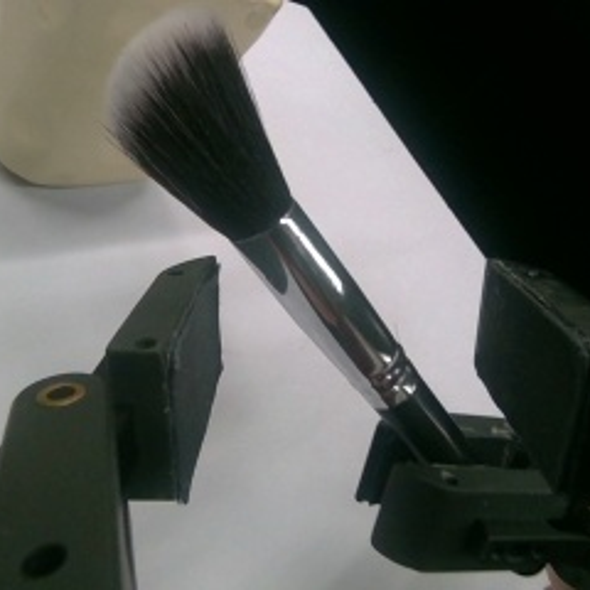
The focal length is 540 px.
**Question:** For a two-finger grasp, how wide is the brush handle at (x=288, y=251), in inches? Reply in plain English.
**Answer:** The brush handle at (x=288, y=251) is approximately 0.5 inches in width.

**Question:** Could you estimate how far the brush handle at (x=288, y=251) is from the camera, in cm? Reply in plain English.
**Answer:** The distance between the lens and the brush handle at (x=288, y=251) is 9.4 centimetres.

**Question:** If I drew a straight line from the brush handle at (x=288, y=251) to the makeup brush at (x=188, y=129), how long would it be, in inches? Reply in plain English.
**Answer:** The estimated distance from the makeup brush at (x=188, y=129) to the brush handle at (x=288, y=251) is 1.0 inches.

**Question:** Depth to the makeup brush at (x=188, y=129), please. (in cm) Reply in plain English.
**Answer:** Along the camera's viewing axis, the makeup brush at (x=188, y=129) is 8.1 centimetres out.

